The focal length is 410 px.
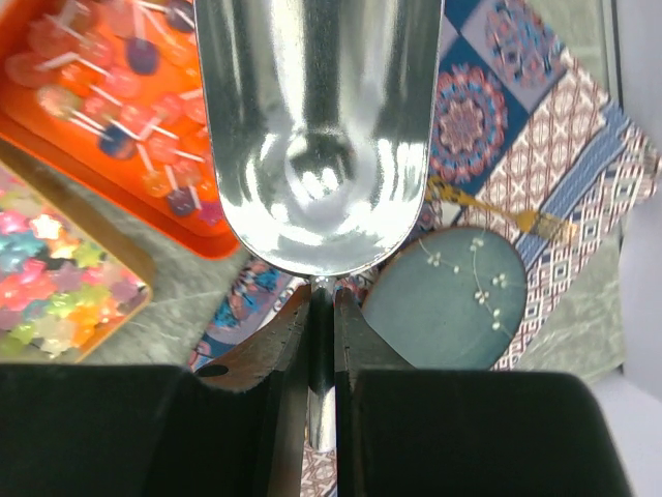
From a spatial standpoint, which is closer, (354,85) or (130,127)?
(354,85)

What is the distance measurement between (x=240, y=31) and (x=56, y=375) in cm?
8.6

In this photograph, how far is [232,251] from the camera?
0.299 m

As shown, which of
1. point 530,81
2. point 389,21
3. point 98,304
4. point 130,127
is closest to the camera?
point 389,21

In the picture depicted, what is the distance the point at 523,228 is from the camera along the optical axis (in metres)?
0.462

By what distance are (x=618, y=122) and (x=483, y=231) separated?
0.211 m

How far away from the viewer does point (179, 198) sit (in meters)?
0.320

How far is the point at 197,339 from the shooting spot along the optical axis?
37.3cm

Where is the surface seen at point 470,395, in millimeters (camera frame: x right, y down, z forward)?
(11, 12, 33)

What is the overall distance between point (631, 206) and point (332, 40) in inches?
21.75

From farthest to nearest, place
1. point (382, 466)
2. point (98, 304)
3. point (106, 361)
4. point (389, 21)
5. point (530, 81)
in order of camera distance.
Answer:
point (530, 81)
point (106, 361)
point (98, 304)
point (389, 21)
point (382, 466)

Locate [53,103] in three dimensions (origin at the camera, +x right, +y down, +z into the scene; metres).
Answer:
(-0.193, -0.097, 0.271)

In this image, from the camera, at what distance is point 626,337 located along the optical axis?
0.610 metres

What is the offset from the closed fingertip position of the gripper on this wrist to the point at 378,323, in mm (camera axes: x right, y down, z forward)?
(45, 61, 272)

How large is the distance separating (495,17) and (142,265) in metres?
0.372

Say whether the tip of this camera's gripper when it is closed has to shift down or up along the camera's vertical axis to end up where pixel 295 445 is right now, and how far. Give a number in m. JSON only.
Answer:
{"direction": "down", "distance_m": 0.020}

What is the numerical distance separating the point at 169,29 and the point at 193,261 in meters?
0.177

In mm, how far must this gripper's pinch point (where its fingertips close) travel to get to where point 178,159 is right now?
218

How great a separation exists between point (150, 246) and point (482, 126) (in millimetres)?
326

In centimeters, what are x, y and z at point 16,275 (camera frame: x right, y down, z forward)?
(-23.8, 2.2, 29.7)

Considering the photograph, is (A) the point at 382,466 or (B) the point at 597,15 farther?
(B) the point at 597,15

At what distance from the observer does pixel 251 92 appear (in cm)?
10.3

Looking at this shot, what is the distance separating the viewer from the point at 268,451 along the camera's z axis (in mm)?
60

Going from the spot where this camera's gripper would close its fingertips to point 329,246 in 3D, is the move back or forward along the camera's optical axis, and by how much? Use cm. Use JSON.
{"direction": "back", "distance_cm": 2.8}

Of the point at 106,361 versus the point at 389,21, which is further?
the point at 106,361

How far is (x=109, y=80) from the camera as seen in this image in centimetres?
28.0

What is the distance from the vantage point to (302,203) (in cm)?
11.4
